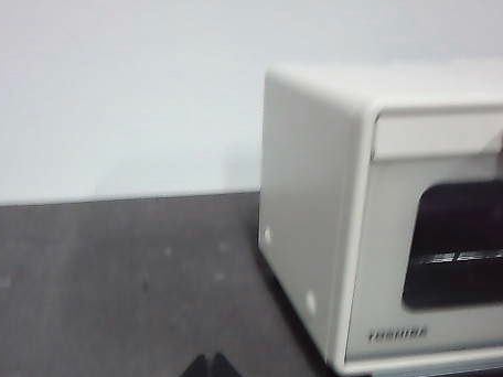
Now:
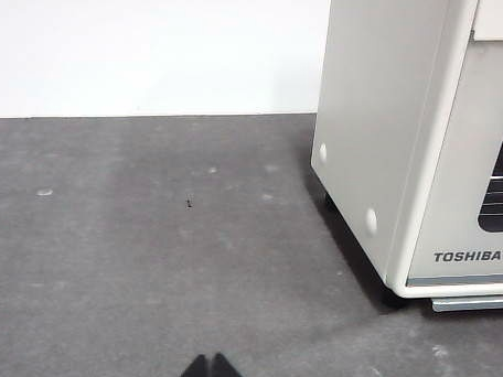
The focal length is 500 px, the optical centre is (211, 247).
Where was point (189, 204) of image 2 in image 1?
[145, 287]
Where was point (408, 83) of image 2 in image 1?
[329, 186]
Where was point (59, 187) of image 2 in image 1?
[16, 277]
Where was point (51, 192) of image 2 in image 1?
[9, 282]
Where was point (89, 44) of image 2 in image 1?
[48, 136]
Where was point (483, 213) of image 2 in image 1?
[405, 297]
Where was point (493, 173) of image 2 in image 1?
[409, 261]
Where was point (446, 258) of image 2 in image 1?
[378, 338]
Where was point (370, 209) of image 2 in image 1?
[309, 292]
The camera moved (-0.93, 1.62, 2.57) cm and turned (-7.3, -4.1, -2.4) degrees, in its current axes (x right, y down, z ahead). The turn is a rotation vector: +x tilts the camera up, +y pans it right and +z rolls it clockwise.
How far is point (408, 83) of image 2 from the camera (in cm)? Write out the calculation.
Same point in image 1: (329, 186)
Lens distortion: small
Corrected for the turn = (329, 186) rotated by (7.3, 4.1, 2.4) degrees = (375, 124)
Parallax in y = 124 - 83 = 41 px
Pixels from centre = 124 - 247 = -123 px
Depth = (focal length * move down - pixels from centre * move ahead) / parallax = (500 * 1.62 - (-123) * 2.57) / 41 = (810 - (-316.11)) / 41 = 1126.11 / 41 = 27.5 cm
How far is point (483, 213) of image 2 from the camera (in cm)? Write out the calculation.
Same point in image 1: (405, 297)
Lens distortion: small
Corrected for the turn = (405, 297) rotated by (7.3, 4.1, 2.4) degrees = (445, 243)
Parallax in x = 445 - 483 = -38 px
Pixels from centre = 445 - 211 = 234 px
Depth = (focal length * move right - pixels from centre * move ahead) / parallax = (500 * (-0.93) - 234 * 2.57) / (-38) = (-465 - 601.38) / (-38) = -1066.38 / (-38) = 28.1 cm
